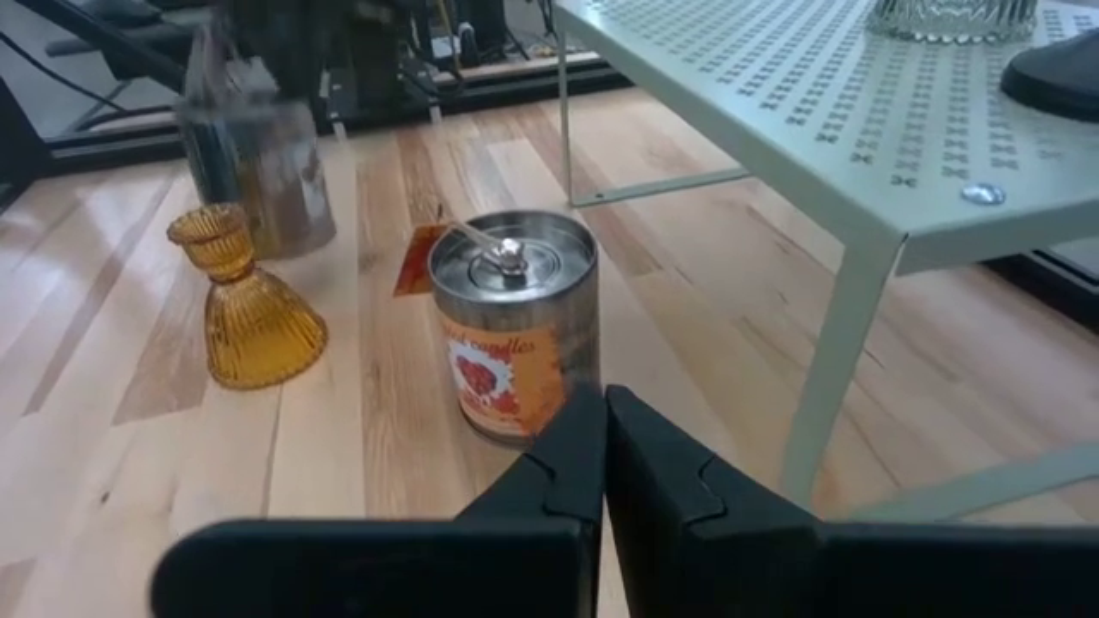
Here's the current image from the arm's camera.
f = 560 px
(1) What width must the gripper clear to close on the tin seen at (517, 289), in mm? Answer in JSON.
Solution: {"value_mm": 67}
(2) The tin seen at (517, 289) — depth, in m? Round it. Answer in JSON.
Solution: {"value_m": 0.23}
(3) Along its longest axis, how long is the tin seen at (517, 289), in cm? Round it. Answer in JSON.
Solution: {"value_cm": 11}
